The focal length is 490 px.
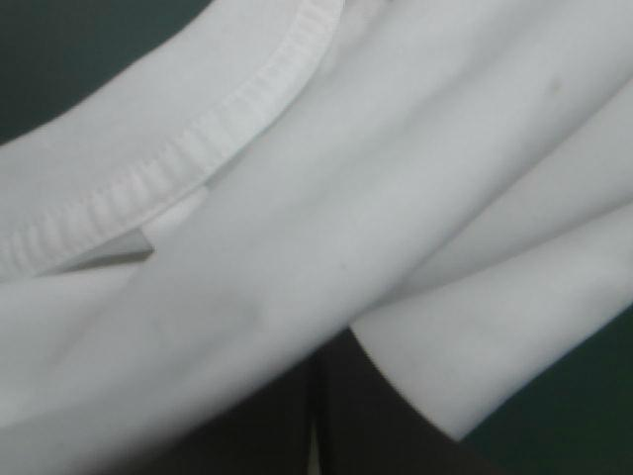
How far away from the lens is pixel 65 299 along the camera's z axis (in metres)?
0.106

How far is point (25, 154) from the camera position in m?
0.109

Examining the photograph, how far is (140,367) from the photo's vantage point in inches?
3.90

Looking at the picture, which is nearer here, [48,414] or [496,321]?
[48,414]

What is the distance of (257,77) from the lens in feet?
0.369

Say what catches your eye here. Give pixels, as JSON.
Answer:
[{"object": "ribbed collar", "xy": [199, 148]}]

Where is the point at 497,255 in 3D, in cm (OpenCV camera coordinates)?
(4.6, 1.1, 12.2)

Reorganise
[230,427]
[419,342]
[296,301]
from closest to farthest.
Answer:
[230,427], [296,301], [419,342]

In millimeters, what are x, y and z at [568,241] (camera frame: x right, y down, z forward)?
(68, 8, 131)

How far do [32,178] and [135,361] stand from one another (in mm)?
47

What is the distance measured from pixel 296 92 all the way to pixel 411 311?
2.44 inches

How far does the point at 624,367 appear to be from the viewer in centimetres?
15.4

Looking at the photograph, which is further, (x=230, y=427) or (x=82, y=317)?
(x=82, y=317)

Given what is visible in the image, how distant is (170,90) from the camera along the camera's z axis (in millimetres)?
112

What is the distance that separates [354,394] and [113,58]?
3.51 inches

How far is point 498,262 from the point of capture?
4.94 inches

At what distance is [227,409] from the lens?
0.076 metres
